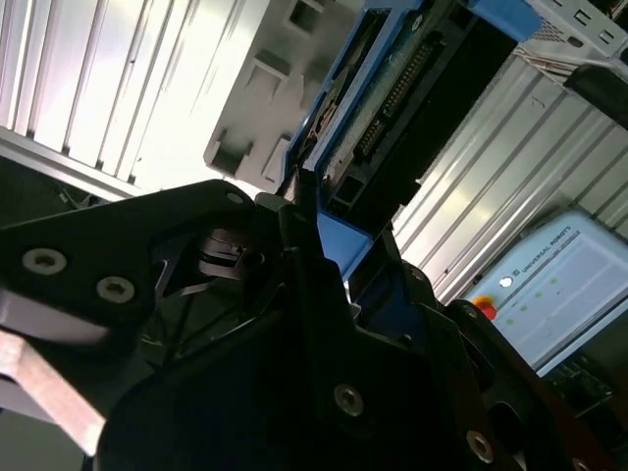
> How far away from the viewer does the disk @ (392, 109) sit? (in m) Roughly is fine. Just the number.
0.12
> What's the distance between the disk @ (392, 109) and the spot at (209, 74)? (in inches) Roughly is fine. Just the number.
14
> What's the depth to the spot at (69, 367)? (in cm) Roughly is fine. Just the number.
6
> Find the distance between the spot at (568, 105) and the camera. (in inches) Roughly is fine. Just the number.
18
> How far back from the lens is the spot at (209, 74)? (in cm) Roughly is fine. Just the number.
42
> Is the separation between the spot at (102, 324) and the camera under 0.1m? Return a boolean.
true
